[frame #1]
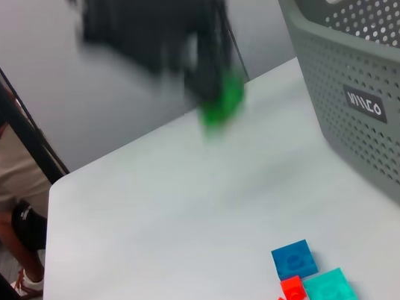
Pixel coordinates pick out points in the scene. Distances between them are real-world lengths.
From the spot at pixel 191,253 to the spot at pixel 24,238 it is 128.3 cm.
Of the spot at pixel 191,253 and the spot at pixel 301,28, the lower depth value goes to the spot at pixel 301,28.
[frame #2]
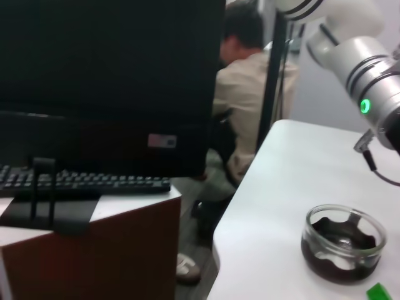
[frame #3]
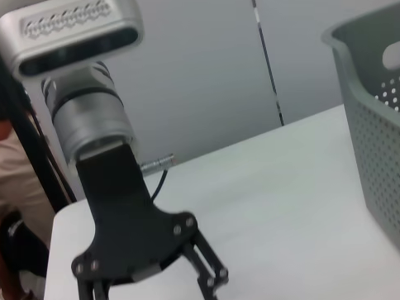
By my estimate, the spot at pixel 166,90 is 83.3 cm from the camera.
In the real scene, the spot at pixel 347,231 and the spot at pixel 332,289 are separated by 8.0 cm, point to point.
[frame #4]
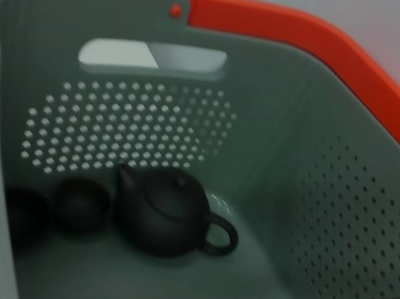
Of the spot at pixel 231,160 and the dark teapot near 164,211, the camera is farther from the spot at pixel 231,160.
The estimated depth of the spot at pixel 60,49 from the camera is 31.0 cm.
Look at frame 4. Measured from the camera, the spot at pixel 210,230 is 44.6 cm away.
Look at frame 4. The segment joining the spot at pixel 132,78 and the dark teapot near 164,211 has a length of 10.5 cm.
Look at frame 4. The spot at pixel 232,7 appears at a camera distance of 34.1 cm.
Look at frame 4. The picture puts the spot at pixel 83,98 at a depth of 34.8 cm.
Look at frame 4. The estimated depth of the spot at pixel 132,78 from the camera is 35.5 cm.
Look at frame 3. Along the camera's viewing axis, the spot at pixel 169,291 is 51.1 cm out.
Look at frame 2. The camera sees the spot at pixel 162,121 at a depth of 70.6 cm.
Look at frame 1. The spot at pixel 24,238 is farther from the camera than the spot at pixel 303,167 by 107.9 cm.
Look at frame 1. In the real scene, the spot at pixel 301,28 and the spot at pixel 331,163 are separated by 15.7 cm, point to point.
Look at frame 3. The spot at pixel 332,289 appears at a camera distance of 44.5 cm.
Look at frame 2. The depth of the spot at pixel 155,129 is 71.2 cm.
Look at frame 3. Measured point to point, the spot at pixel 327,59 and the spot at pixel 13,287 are 130.5 cm apart.
